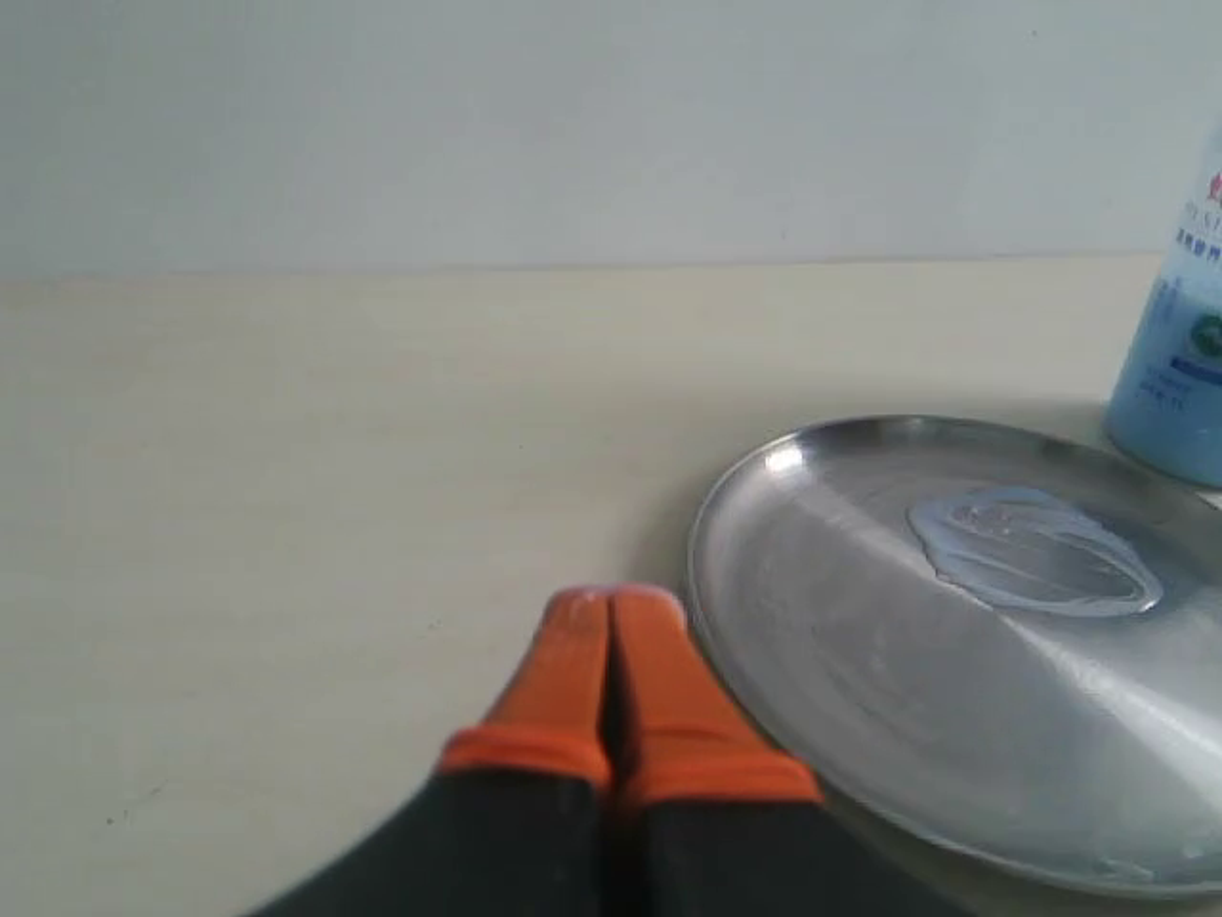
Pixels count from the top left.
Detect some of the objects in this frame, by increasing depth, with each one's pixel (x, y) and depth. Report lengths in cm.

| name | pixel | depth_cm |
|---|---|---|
| round metal tray | [1003, 644] | 37.4 |
| blue plastic bottle | [1165, 407] | 46.8 |

